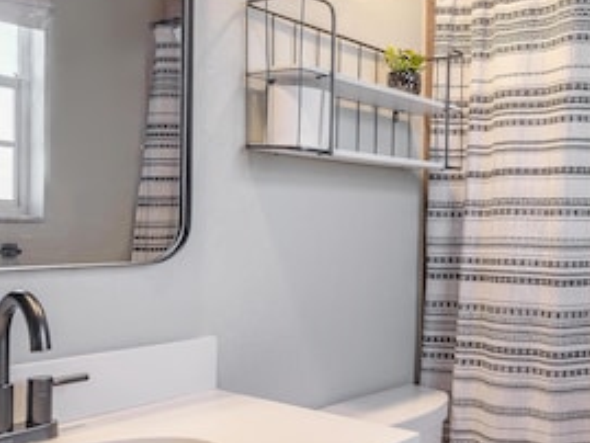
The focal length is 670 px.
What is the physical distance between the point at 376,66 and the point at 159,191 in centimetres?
71

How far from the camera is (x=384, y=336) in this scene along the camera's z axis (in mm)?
1800

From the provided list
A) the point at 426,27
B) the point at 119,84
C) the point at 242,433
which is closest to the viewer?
the point at 242,433

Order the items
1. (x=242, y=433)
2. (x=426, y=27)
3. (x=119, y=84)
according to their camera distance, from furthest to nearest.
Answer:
1. (x=426, y=27)
2. (x=119, y=84)
3. (x=242, y=433)

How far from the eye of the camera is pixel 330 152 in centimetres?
144

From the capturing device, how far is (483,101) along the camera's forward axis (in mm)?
1805

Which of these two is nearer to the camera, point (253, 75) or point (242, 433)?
point (242, 433)

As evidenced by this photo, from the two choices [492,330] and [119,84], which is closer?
[119,84]

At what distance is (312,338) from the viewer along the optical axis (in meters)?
1.61

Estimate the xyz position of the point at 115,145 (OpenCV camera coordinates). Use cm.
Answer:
(-30, -13, 130)

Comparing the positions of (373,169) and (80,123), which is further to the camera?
(373,169)

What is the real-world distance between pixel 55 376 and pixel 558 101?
49.1 inches

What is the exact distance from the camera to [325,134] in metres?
1.46

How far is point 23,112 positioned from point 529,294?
1.16 m

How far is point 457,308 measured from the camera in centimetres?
185

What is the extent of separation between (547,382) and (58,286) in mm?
1119

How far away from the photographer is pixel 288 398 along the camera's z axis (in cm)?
155

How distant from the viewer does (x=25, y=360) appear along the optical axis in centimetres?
120

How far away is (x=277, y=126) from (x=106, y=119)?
31 centimetres

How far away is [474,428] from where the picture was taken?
5.73ft

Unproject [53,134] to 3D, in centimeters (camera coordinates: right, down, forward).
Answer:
(-38, -14, 124)

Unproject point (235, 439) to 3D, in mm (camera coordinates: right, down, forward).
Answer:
(-81, 334, 1081)

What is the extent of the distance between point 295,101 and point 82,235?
1.53 feet
